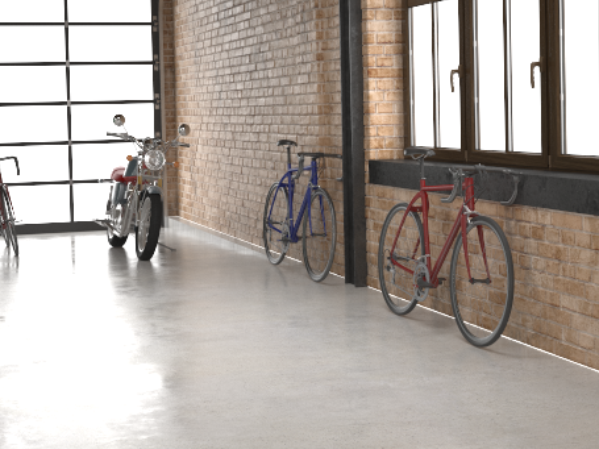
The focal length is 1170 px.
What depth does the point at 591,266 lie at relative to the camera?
5642 mm

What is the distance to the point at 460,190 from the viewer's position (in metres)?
6.10

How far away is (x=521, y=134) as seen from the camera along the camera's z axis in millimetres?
6738

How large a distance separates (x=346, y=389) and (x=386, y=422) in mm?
589

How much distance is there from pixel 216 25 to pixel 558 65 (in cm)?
637

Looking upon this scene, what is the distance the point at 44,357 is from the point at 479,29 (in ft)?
10.7

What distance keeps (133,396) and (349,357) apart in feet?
4.14

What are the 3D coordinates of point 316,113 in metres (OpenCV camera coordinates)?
(0.13, -0.87, 9.11)

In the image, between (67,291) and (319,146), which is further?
(319,146)

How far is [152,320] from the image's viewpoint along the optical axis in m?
7.25

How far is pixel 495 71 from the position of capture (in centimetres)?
699

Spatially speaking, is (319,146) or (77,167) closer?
(319,146)

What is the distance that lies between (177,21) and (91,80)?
1.26 meters

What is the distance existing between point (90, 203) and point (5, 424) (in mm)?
9338

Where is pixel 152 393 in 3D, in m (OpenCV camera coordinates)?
(-0.68, 0.77, 5.40)

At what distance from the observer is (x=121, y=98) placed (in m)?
14.1

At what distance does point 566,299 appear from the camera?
5.88 metres

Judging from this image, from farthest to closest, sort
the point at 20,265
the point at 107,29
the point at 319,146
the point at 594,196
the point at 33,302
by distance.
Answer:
the point at 107,29 > the point at 20,265 > the point at 319,146 > the point at 33,302 > the point at 594,196

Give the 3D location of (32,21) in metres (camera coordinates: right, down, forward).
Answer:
(-3.18, -2.41, 13.67)

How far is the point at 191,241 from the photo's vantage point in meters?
12.2

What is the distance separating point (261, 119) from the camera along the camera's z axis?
35.2 feet

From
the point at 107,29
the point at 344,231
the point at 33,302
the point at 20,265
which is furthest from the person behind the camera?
the point at 107,29

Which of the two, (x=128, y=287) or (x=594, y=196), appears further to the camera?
(x=128, y=287)
